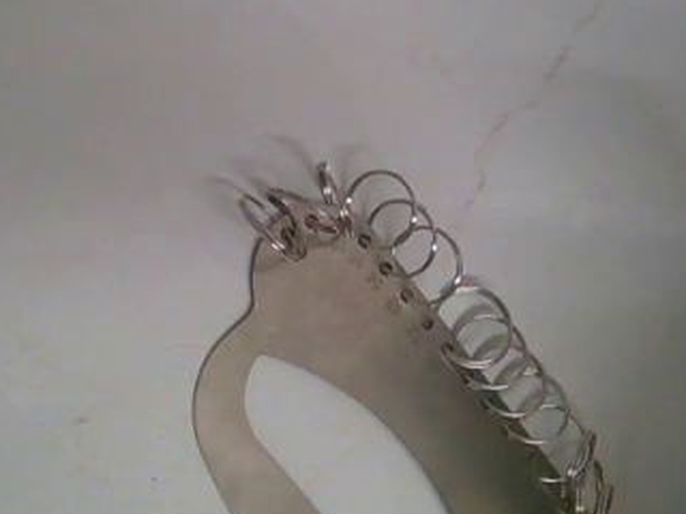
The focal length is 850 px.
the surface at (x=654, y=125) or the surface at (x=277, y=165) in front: surface at (x=277, y=165)
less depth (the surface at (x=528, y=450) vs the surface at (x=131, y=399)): surface at (x=131, y=399)
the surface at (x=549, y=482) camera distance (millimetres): 267
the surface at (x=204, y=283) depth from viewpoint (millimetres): 219
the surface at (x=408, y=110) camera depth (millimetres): 262
